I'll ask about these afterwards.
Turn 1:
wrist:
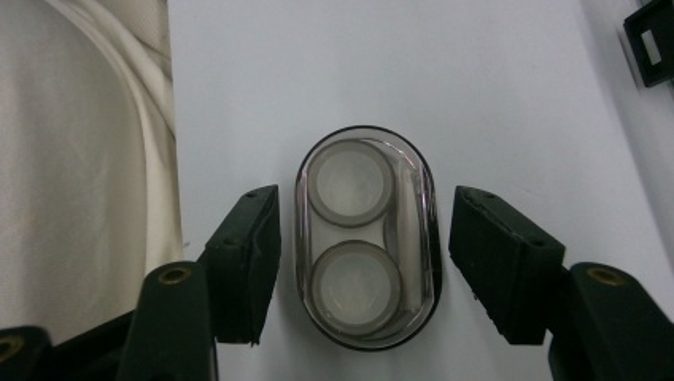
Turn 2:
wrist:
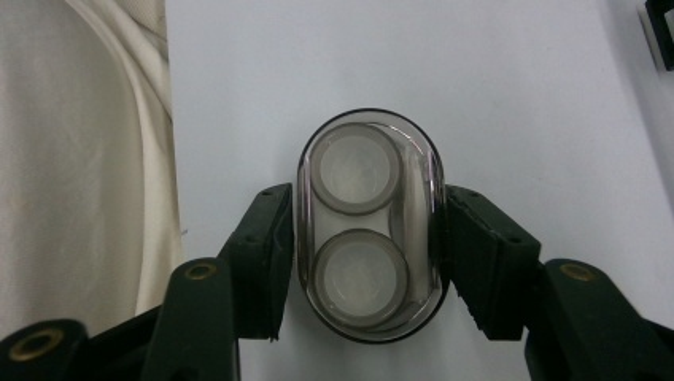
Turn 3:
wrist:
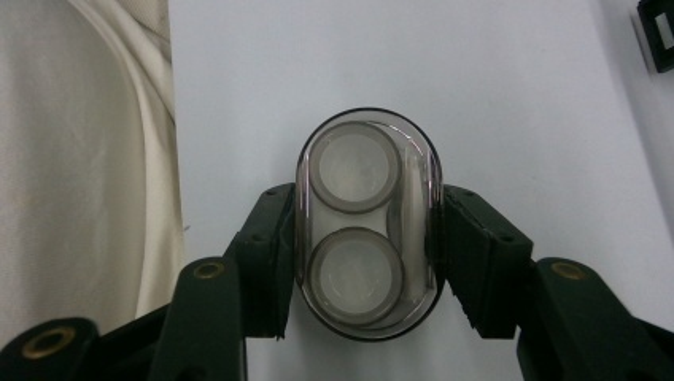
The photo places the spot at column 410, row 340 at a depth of 10.8 centimeters.
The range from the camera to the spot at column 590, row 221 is 11.4 centimeters.
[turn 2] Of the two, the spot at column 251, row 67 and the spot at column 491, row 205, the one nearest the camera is the spot at column 491, row 205.
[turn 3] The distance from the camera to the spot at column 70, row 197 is 12.7 centimeters.
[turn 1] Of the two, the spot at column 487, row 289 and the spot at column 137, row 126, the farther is the spot at column 137, row 126.
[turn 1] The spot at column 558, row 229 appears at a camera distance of 11.6 centimeters.
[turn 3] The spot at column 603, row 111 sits 12.0 centimeters from the camera.
